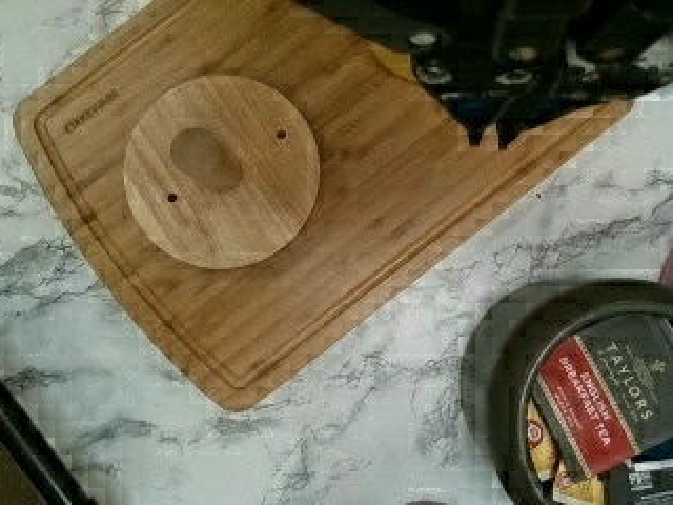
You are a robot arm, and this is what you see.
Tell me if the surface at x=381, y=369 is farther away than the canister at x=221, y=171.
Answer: Yes.
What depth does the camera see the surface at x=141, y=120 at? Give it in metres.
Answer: Depth: 0.483m.
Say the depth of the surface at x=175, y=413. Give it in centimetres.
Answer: Estimated at 51.5cm.
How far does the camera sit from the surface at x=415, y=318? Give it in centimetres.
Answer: Estimated at 50.5cm.
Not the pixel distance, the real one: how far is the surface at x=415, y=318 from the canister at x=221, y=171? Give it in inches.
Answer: Roughly 7.4in.
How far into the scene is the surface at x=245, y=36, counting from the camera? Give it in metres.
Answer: It's about 0.506m away.
